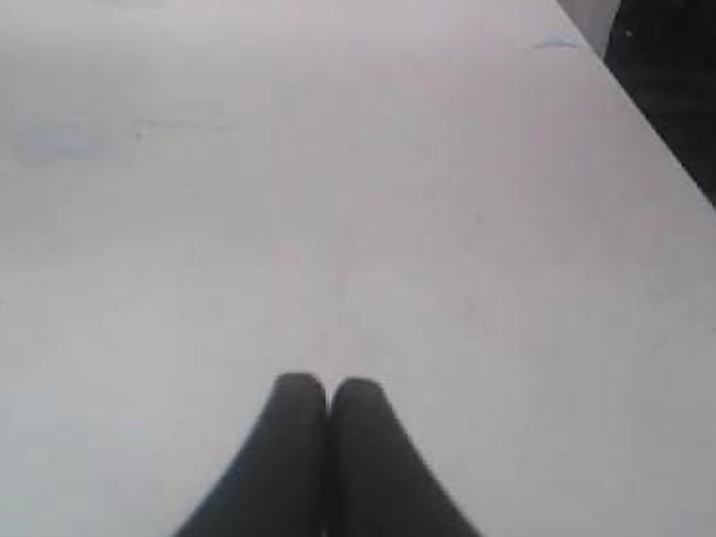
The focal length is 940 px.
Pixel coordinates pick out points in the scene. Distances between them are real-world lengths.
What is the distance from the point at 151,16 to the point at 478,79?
0.717ft

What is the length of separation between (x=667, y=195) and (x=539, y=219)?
0.233 ft

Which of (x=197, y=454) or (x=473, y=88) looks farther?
(x=473, y=88)

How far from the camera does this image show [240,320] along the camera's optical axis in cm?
37.2

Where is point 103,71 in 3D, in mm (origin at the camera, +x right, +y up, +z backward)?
(-147, 114, -532)

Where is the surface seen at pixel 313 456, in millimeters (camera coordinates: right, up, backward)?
(-4, -19, -95)

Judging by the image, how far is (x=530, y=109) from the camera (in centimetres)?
52.4

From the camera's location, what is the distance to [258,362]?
35.4 cm

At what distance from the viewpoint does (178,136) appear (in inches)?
18.85

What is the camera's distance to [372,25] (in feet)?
1.98

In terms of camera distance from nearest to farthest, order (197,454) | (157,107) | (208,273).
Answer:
1. (197,454)
2. (208,273)
3. (157,107)

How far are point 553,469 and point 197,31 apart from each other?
0.38 m

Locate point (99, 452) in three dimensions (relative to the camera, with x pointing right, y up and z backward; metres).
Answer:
(-0.086, -0.061, -0.316)

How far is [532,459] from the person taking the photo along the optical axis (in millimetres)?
324

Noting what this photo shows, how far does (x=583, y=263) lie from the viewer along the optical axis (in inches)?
16.21

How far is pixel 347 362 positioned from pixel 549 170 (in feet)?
0.57

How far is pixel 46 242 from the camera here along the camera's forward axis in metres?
0.40

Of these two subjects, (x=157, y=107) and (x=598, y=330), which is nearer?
(x=598, y=330)

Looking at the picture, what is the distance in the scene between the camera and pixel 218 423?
1.078ft

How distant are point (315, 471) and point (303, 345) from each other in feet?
0.89

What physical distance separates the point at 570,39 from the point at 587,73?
5.0 cm

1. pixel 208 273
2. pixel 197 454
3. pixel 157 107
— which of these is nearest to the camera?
pixel 197 454

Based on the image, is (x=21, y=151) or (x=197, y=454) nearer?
(x=197, y=454)
